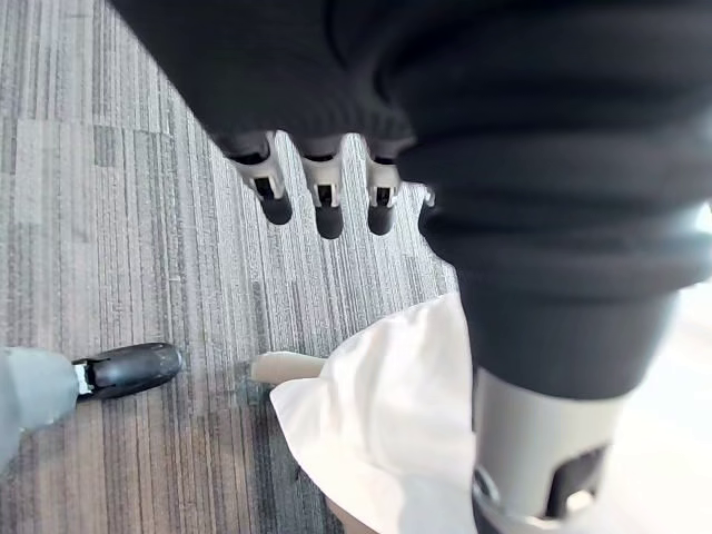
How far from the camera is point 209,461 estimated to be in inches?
19.44

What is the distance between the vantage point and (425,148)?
0.182 ft

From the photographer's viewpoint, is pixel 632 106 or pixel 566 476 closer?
pixel 632 106

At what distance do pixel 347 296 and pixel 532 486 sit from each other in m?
0.59

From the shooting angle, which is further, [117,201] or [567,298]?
[117,201]

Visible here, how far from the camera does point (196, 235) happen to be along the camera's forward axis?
0.55 m

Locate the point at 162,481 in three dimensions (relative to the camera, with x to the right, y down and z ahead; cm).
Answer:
(-27.9, 28.1, 46.4)

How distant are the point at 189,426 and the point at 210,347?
0.12 meters

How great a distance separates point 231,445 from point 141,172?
17.70 inches

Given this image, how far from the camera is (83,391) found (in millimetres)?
417

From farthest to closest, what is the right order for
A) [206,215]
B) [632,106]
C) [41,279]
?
[206,215], [41,279], [632,106]

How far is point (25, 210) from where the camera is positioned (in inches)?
18.22

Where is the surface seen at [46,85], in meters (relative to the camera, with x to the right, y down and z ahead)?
(-0.484, -0.293, 0.502)

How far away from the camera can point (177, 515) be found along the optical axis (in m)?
0.46

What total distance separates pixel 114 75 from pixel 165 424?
0.56 meters

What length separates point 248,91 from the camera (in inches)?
2.83

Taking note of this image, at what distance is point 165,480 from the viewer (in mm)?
466

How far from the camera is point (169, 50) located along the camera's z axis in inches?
2.53

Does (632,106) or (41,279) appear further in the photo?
(41,279)

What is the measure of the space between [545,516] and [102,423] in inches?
22.10

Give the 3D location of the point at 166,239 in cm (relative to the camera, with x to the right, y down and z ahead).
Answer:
(-31.5, -6.0, 53.3)

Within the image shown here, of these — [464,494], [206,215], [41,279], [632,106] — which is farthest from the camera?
[206,215]

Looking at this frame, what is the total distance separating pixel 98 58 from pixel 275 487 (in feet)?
2.44
